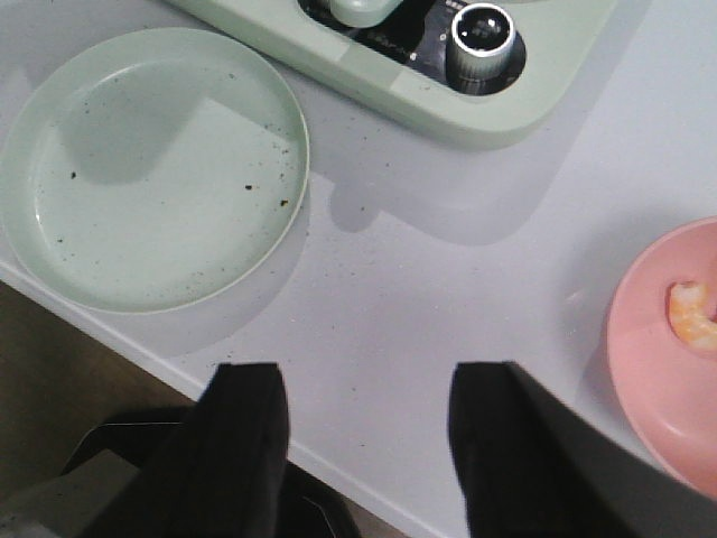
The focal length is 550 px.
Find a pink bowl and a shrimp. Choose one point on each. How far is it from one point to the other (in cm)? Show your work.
Pink bowl: at (666, 380), depth ≈ 28.9 cm
Shrimp: at (690, 324), depth ≈ 28.8 cm
Difference across the image ≈ 3.2 cm
Depth difference = 28.9 - 28.8 = 0.1 cm
Straight-line distance = √(difference across the image² + depth difference²) = √(3.2² + 0.1²) = 3.2 cm
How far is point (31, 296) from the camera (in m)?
0.333
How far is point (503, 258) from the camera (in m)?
0.324
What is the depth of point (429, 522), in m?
0.288
